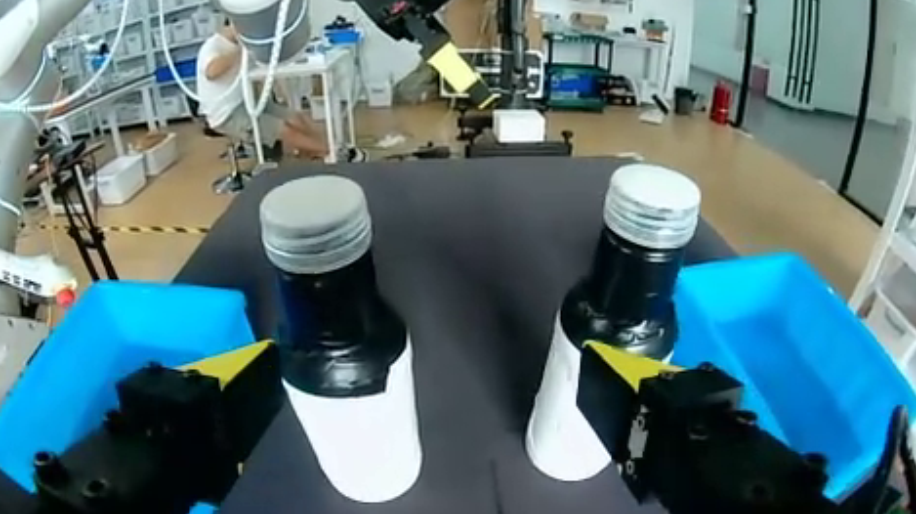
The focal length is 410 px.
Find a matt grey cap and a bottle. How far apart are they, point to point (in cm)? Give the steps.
Matt grey cap: at (317, 217), depth: about 13.1 cm
Bottle: at (620, 305), depth: about 16.0 cm
Difference across the image: about 12.1 cm
Depth difference = 16.0 - 13.1 = 2.9 cm
Straight-line distance = sqrt(difference across the image^2 + depth difference^2) = sqrt(12.1^2 + 2.9^2) = 12.4 cm
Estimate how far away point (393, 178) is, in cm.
62.8
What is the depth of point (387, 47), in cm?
393.5
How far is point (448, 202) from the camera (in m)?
0.56
